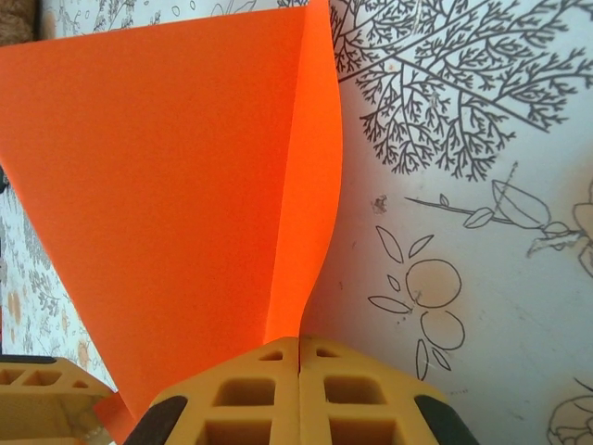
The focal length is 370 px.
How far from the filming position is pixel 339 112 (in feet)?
0.301

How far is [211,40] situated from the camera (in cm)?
9.3

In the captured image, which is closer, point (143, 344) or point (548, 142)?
point (548, 142)

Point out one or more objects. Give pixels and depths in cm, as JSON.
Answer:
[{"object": "orange paper", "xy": [176, 185], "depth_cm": 9.7}]

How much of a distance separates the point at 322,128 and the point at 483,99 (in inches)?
1.49

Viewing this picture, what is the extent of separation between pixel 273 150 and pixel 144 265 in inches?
1.88

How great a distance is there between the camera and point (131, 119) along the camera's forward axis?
0.298 ft

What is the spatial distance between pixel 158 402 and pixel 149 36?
0.082 m

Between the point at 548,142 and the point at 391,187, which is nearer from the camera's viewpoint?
the point at 548,142

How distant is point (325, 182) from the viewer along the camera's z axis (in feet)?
0.313

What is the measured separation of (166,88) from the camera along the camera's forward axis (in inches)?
3.60

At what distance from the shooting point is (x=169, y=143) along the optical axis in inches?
3.70

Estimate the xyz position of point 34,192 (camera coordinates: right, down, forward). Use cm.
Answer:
(-6.6, -0.7, 9.0)

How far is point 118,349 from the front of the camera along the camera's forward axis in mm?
106

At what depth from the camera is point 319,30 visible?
9.4cm

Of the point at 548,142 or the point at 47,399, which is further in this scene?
the point at 47,399

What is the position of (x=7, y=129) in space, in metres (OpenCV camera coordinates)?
(-0.069, -0.022, 0.086)

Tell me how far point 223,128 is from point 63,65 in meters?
0.039
